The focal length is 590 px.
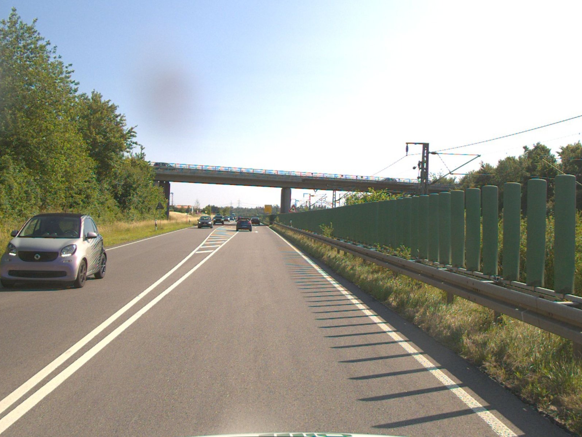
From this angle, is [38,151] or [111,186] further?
[111,186]

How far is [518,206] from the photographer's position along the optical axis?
7623mm

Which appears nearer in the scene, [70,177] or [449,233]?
[449,233]

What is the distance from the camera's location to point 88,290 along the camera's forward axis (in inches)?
486

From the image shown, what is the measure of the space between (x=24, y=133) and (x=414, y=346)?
81.1 feet

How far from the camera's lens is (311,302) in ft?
36.4

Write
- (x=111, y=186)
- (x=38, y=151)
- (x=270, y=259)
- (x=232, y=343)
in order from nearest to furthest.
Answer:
(x=232, y=343)
(x=270, y=259)
(x=38, y=151)
(x=111, y=186)

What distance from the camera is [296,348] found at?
7.06 metres

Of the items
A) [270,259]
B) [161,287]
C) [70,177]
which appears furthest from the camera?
[70,177]

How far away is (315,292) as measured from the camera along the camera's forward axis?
12.5m

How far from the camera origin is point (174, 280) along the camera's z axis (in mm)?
14285

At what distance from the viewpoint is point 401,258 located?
39.8ft

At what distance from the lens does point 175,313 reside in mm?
9437

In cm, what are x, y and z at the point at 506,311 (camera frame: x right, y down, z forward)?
(253, 104, 699)

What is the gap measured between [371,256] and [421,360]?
900cm

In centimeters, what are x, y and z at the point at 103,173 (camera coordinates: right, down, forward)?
(-1435, -326, 4443)

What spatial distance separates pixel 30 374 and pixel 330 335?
148 inches

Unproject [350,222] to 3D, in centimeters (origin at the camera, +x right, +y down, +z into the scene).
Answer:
(211, 13, 2083)

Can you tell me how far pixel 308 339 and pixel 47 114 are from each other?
26.6m

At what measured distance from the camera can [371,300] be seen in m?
11.5

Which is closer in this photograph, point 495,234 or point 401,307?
point 495,234

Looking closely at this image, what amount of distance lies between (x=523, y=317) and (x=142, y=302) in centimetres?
660

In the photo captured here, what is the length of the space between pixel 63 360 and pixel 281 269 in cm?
1173
